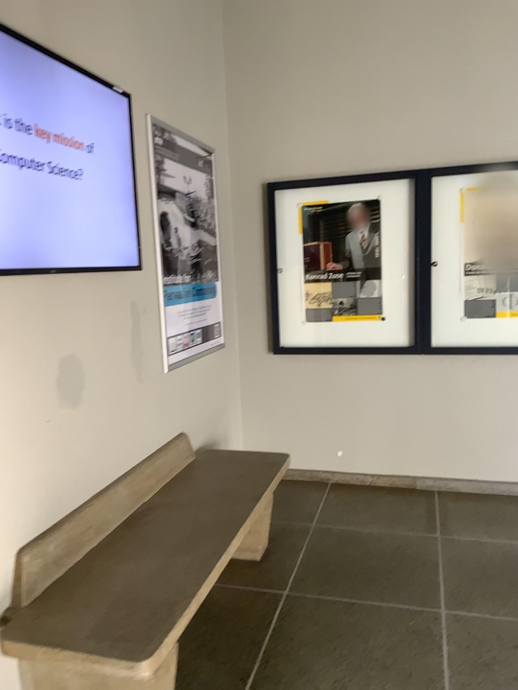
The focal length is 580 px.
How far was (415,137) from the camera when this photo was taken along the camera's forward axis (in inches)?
137

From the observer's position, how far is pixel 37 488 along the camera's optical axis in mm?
1949

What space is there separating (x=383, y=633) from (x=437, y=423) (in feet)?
5.44

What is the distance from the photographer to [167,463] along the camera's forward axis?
277 cm

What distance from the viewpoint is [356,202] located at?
3621 millimetres

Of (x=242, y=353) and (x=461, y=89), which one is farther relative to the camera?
(x=242, y=353)

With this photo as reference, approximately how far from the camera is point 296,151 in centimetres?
368

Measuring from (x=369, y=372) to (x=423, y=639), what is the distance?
5.89 feet

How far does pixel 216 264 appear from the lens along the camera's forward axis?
353cm

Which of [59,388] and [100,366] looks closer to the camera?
[59,388]

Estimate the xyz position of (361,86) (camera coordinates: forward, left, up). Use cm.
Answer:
(351, -62, 157)

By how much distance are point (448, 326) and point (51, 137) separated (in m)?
2.55

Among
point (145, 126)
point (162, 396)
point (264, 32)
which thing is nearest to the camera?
point (145, 126)

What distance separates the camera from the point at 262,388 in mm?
3955

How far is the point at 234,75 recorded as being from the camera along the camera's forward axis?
3.73 meters

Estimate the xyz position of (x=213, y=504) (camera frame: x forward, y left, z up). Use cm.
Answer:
(249, 20, -70)

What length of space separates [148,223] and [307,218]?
133 centimetres

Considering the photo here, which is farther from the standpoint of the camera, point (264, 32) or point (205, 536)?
point (264, 32)

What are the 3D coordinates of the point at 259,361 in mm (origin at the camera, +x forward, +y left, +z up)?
(3924, 7, -124)

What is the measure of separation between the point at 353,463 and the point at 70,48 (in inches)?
114

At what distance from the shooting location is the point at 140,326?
2656 mm

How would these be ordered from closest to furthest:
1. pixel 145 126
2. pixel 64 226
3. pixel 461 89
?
pixel 64 226
pixel 145 126
pixel 461 89

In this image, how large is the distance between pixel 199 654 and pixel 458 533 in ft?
5.20
